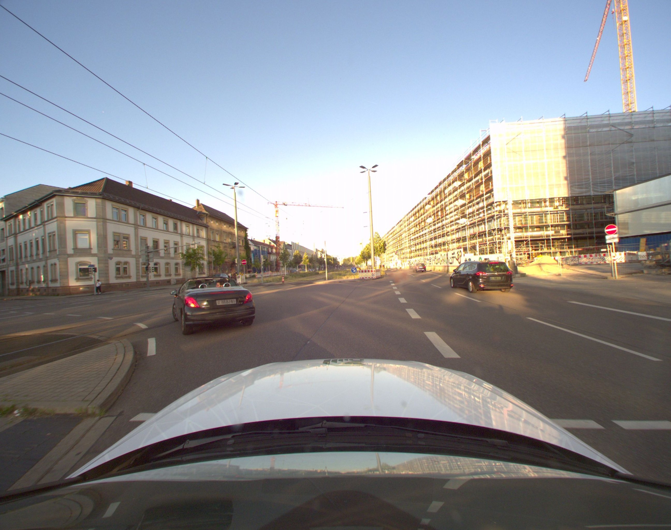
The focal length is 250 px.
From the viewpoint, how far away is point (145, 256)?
33.4 metres

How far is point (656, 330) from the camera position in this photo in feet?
17.2

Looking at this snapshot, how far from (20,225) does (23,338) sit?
169ft

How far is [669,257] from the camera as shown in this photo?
15.0 meters

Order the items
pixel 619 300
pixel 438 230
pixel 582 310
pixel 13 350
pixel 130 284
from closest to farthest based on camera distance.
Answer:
pixel 13 350
pixel 582 310
pixel 619 300
pixel 130 284
pixel 438 230

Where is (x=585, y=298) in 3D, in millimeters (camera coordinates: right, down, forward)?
(9574, 1345, 9778)

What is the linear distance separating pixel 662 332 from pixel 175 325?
454 inches

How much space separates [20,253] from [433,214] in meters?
80.3

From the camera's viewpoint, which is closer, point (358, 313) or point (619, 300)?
point (358, 313)

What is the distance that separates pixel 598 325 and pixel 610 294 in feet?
24.0

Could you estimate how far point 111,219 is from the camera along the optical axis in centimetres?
3313

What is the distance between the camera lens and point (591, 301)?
29.6ft

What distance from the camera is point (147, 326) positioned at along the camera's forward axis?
7.27 metres

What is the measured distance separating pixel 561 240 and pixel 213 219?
220ft

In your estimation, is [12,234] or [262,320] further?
[12,234]

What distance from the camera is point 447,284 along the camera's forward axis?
17.8 metres

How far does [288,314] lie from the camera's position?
8.41m

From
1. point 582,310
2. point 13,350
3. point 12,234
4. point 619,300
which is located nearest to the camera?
point 13,350

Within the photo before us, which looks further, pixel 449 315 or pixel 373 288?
pixel 373 288

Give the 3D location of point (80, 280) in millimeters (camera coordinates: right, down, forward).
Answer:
(-31754, 2034, 30743)

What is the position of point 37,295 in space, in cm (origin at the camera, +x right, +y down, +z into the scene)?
(-4160, 432, 3452)

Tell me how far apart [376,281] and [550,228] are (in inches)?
1327

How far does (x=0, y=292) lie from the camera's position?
4375 centimetres
